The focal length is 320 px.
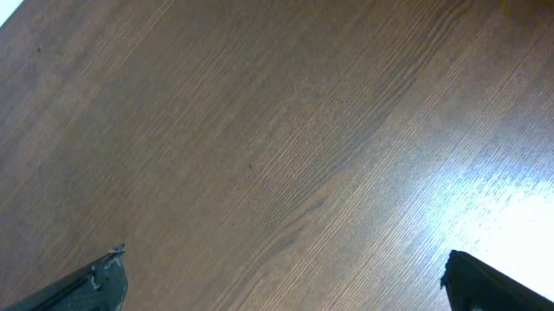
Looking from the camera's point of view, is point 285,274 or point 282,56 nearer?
point 285,274

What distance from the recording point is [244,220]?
1.108 ft

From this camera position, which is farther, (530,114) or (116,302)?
(530,114)

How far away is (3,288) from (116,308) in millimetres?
366

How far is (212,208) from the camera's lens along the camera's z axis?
13.40 inches

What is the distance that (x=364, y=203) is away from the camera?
335mm

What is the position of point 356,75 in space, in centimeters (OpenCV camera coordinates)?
(8.9, -9.0, 35.0)

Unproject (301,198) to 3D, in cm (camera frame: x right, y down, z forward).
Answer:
(2.6, 4.6, 33.8)

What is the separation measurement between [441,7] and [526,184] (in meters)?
0.21

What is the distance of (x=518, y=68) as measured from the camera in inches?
13.55

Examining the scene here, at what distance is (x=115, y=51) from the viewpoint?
0.36 meters

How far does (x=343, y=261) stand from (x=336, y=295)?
0.04m

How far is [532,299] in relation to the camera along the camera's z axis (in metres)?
0.06

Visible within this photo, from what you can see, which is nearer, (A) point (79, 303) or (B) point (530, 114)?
(A) point (79, 303)

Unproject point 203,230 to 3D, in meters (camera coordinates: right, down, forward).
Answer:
(-0.079, 0.080, 0.338)

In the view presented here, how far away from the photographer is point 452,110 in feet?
1.12

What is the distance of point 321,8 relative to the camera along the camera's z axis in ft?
1.18

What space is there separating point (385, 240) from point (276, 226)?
0.12 m

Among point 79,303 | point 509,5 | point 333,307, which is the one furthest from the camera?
point 509,5

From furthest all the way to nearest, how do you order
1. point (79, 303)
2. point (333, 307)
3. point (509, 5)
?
point (509, 5) > point (333, 307) > point (79, 303)

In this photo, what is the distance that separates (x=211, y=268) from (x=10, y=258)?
22.5 cm

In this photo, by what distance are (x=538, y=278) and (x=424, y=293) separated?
0.12m

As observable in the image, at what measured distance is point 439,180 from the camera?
33.4 cm
